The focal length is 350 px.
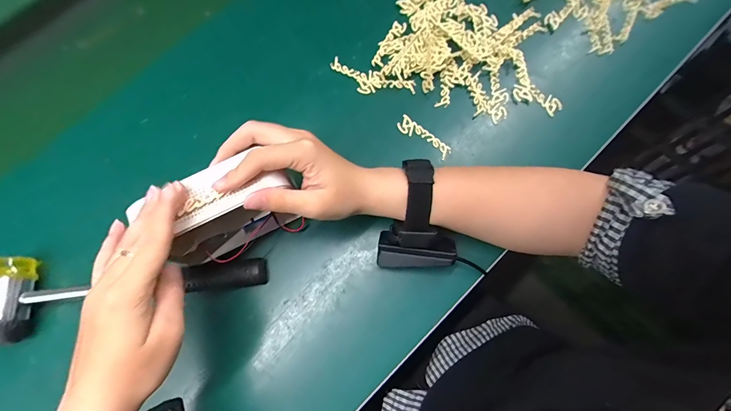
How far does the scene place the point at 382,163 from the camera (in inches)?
15.17

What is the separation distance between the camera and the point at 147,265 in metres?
0.23

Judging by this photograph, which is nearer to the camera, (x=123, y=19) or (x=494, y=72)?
(x=494, y=72)

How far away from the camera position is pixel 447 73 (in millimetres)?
398

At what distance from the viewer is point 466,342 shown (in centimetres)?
43.8

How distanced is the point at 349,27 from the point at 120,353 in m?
0.39

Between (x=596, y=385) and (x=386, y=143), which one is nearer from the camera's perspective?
(x=596, y=385)

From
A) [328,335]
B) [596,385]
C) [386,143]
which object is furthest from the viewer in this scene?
[386,143]

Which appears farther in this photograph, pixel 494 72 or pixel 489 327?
pixel 489 327

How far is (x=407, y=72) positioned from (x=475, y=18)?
108 mm

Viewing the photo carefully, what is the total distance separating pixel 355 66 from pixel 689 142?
0.43 metres

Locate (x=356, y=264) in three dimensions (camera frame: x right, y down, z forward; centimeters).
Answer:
(-0.9, 5.8, 35.2)

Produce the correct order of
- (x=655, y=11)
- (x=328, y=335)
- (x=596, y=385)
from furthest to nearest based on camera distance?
1. (x=655, y=11)
2. (x=328, y=335)
3. (x=596, y=385)

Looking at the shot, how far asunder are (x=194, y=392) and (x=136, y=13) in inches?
18.27

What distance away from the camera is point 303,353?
1.099ft

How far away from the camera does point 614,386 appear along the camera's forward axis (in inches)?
8.22

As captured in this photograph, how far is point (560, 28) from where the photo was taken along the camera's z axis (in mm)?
418

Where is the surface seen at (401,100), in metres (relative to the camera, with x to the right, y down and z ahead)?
(0.041, -0.118, 0.399)

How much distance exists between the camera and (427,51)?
0.40 m

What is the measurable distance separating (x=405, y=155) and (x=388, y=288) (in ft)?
0.46

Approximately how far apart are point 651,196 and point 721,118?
25.5cm

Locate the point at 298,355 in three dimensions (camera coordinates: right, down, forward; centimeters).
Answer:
(-6.4, 14.1, 33.5)

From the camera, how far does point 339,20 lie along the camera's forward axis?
1.423 ft
